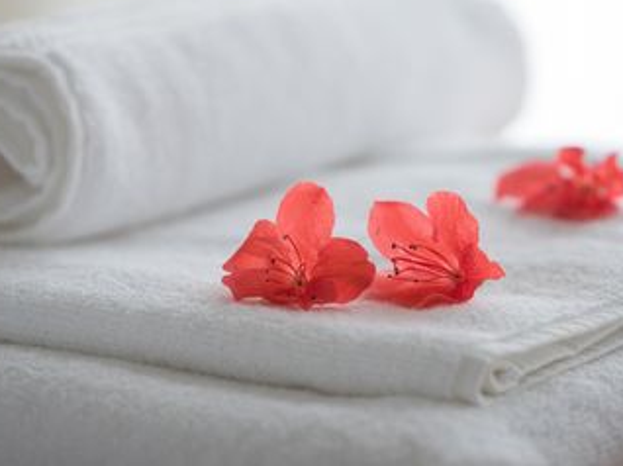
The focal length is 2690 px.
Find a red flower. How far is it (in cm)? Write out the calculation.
Location: (298, 255)
Edge pixels: (222, 267), (365, 251)
Size in the image = sqrt((365 - 222)**2 + (267 - 251)**2) = 144 px
Real size ~ 5.0 cm
Distance from the camera = focal length * real size / size in the image = 2690 * 5.0 / 144 = 93.4 cm
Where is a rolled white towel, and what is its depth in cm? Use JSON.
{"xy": [189, 104], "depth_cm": 108.4}
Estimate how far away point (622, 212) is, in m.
1.065
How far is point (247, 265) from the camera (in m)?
0.940
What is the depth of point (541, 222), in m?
1.055
